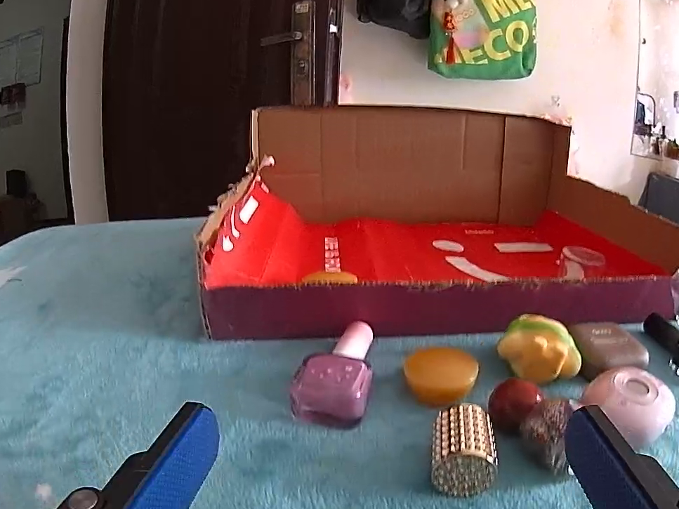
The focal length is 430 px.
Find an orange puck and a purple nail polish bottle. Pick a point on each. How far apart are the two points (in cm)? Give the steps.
Orange puck: at (440, 375), depth ≈ 20.5 cm
Purple nail polish bottle: at (333, 386), depth ≈ 19.0 cm
Offset in the image plane ≈ 5.0 cm
Depth offset = 20.5 - 19.0 = 1.5 cm
Straight-line distance = √(offset in the image plane² + depth offset²) = √(5.0² + 1.5²) = 5.2 cm
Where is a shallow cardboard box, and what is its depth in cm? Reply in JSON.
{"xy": [449, 298], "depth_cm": 25.0}
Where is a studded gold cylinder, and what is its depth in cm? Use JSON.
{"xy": [463, 449], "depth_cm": 14.7}
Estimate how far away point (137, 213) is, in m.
1.199
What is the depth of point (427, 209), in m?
0.500
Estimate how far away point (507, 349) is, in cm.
22.2
